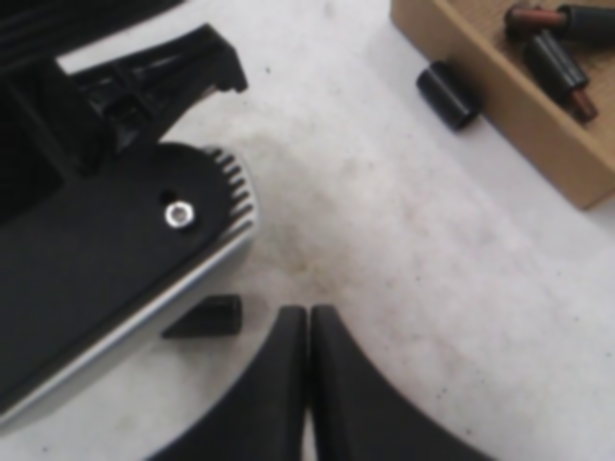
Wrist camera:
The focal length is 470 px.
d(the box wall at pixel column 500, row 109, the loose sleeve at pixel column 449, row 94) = 2.6 centimetres
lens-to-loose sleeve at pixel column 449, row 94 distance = 24.1 centimetres
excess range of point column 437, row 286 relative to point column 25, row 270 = 13.7 centimetres
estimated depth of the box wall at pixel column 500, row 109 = 23.5 centimetres
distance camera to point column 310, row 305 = 22.1 centimetres
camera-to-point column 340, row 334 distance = 9.9 centimetres
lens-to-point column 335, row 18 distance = 28.1 centimetres
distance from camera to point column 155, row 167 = 9.5 centimetres
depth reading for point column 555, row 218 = 23.1 centimetres
